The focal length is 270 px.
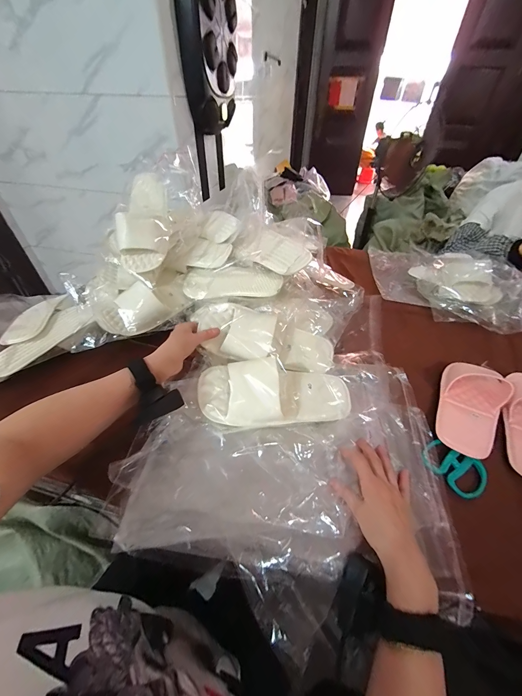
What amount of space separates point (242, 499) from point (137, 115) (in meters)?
1.656

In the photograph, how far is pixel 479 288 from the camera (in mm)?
689

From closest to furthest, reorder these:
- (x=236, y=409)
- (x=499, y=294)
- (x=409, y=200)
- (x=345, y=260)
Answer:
(x=236, y=409)
(x=499, y=294)
(x=345, y=260)
(x=409, y=200)

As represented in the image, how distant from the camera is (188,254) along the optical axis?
2.130ft

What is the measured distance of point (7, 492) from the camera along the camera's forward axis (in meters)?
0.293

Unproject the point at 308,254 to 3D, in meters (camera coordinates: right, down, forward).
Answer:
(0.094, -0.187, 0.532)

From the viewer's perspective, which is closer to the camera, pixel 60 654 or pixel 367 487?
pixel 60 654

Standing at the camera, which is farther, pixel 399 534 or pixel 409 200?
pixel 409 200

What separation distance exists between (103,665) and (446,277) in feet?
3.019

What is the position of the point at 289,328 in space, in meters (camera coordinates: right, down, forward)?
(0.061, -0.041, 0.565)

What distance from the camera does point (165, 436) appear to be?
1.411 feet

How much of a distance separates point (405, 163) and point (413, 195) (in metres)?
0.265

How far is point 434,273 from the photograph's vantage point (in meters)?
0.735

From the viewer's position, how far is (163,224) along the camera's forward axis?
599 millimetres

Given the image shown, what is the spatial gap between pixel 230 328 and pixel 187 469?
0.819ft

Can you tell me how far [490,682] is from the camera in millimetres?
705

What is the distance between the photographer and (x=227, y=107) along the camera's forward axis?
4.494 feet

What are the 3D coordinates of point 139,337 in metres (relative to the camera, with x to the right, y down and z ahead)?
(-0.267, -0.024, 0.586)

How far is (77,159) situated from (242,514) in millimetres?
1860

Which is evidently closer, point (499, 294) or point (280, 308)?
point (280, 308)

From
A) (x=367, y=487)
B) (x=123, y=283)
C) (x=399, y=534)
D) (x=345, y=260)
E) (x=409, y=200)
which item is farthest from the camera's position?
(x=409, y=200)

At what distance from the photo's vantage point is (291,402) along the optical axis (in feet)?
1.569

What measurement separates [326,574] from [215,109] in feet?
5.843
